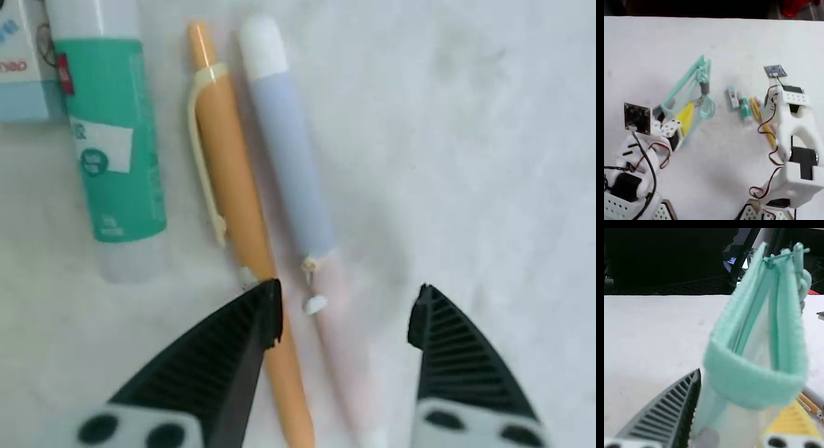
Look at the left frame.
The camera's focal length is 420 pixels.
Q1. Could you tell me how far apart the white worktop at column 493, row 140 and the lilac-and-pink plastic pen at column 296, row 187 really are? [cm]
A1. 6.0 centimeters

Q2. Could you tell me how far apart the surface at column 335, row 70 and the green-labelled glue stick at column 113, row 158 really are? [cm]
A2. 6.6 centimeters

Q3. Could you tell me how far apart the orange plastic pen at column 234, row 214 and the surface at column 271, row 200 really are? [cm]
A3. 1.3 centimeters

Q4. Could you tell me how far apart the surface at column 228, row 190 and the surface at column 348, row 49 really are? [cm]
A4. 5.3 centimeters

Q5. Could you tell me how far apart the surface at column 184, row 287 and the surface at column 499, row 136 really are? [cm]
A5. 11.2 centimeters

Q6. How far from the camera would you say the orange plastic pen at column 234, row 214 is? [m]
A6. 0.131 meters

